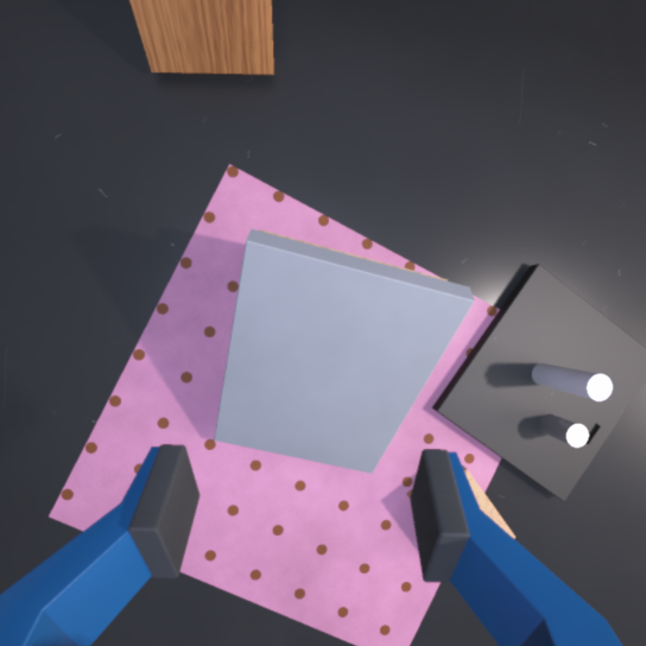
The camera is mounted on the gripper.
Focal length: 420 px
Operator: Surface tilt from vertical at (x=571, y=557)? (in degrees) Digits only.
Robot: 90
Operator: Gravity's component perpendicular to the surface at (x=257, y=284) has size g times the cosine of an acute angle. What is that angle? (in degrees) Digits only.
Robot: 37
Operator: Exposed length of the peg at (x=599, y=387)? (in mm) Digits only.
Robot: 53
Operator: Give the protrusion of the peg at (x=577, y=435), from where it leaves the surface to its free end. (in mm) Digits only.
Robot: 28
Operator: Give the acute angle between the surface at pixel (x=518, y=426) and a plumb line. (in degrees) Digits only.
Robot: 90
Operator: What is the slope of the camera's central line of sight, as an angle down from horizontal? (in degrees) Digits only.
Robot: 84
